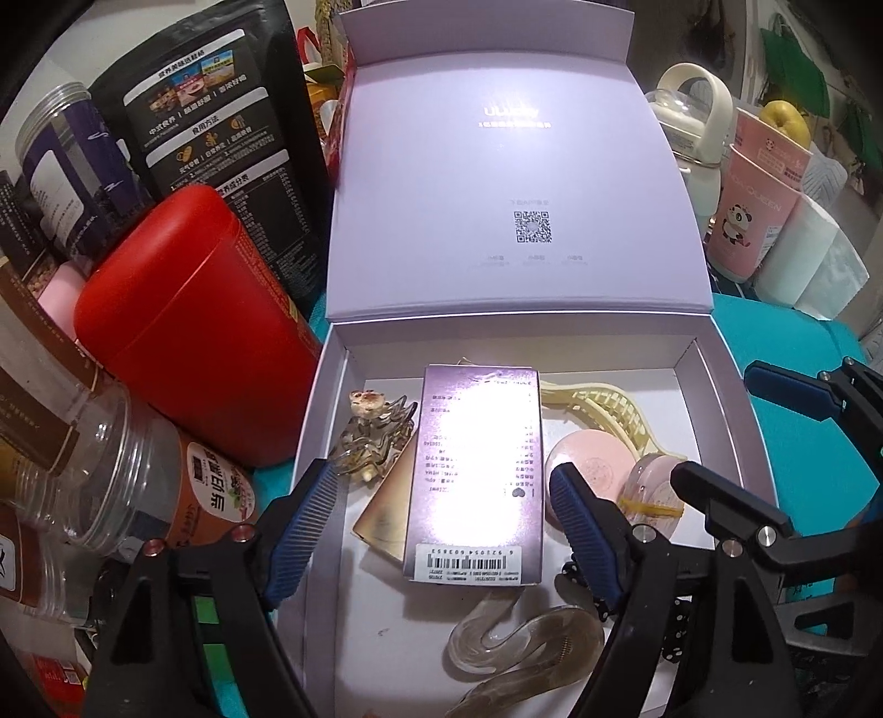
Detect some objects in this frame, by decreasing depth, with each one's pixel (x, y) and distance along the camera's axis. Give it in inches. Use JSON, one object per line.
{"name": "white cardboard gift box", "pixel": [509, 192], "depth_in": 6.4}
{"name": "pink round case", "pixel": [605, 463], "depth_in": 5.8}
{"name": "purple cosmetic box", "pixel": [475, 517], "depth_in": 4.5}
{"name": "red plastic container", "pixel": [186, 312], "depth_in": 4.1}

